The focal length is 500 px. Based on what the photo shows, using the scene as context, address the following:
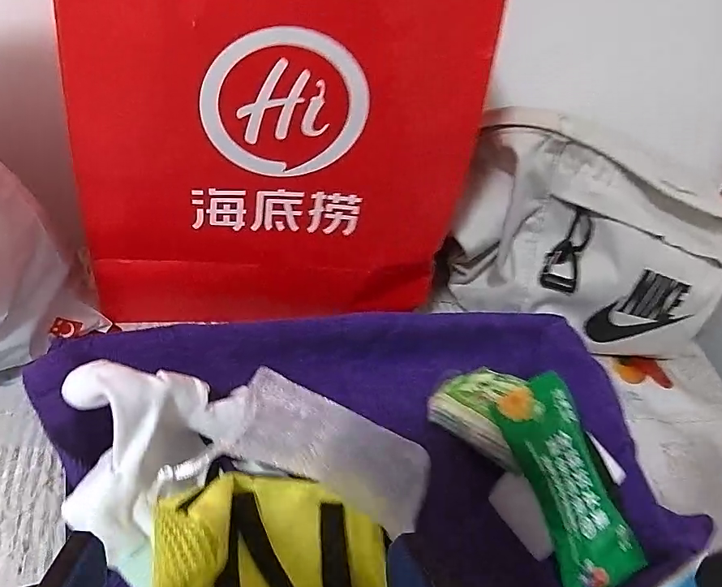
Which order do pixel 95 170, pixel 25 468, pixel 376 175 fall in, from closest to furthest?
pixel 25 468 < pixel 95 170 < pixel 376 175

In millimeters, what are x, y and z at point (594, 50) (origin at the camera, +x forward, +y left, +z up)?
(397, -230, 239)

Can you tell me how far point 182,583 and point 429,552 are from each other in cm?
10.2

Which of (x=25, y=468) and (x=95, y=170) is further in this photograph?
(x=95, y=170)

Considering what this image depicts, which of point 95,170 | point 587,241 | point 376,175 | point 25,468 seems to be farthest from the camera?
point 587,241

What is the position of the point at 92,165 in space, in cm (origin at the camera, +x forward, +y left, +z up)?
(24.0, 14.0, 7.8)

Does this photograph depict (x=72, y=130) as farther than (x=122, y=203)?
No

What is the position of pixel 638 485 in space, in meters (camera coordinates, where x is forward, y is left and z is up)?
(0.271, -0.187, -0.107)

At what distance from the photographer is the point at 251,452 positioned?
202 millimetres

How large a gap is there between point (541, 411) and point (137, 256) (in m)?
0.25

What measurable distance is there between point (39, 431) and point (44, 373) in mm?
42

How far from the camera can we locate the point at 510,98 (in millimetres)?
413

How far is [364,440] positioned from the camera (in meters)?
0.25

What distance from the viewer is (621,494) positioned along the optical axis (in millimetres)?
269

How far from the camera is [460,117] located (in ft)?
0.90

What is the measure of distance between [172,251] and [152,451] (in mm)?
141

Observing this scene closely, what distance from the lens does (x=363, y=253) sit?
0.32 m

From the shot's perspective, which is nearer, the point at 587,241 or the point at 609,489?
the point at 609,489

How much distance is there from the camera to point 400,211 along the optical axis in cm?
30.3

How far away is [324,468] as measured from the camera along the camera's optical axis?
0.21m

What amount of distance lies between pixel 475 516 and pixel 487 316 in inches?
5.57

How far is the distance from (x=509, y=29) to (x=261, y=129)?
260mm

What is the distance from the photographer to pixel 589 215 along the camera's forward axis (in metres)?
0.34
